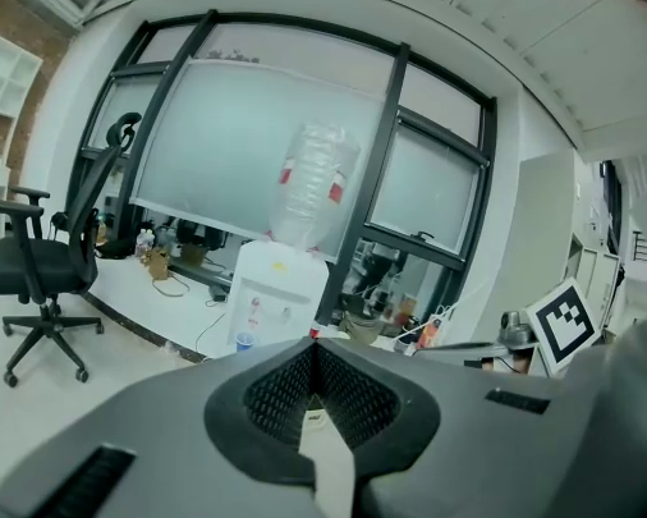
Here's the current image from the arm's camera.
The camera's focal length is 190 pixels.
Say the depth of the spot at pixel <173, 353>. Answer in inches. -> 35.5 inches.
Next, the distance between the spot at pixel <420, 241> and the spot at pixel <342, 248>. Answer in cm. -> 55.1 centimetres.
